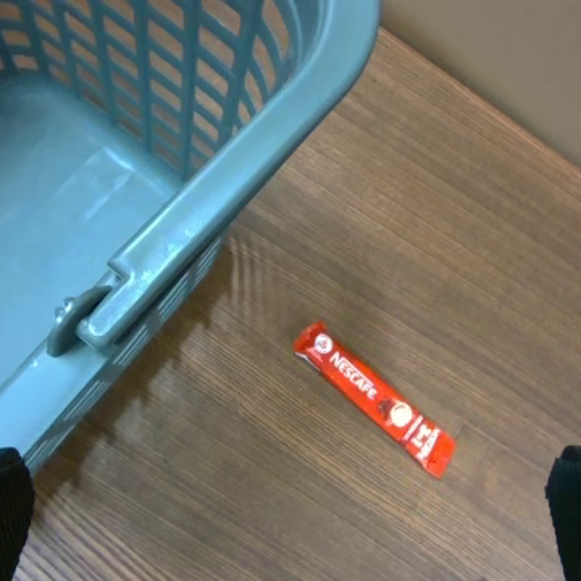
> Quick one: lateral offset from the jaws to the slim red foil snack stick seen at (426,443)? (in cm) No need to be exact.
11 cm right.
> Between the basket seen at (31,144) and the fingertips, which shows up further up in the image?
The basket seen at (31,144).
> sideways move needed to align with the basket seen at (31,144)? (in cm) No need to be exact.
21 cm left.
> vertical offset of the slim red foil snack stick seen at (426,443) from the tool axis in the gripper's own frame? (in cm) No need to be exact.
22 cm down.
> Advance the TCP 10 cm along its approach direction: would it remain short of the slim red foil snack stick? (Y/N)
Y.
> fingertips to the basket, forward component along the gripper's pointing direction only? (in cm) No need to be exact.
Approx. 35 cm.
